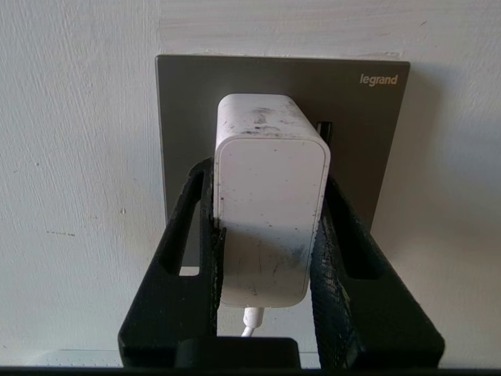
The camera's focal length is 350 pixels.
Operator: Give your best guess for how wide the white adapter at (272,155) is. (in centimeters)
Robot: 3.0 cm
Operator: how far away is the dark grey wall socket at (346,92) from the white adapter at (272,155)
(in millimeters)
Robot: 56 mm
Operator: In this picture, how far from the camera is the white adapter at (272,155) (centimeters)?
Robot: 9.1 cm
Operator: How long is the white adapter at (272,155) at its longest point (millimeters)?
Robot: 72 mm
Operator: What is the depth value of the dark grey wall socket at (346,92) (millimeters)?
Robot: 128 mm
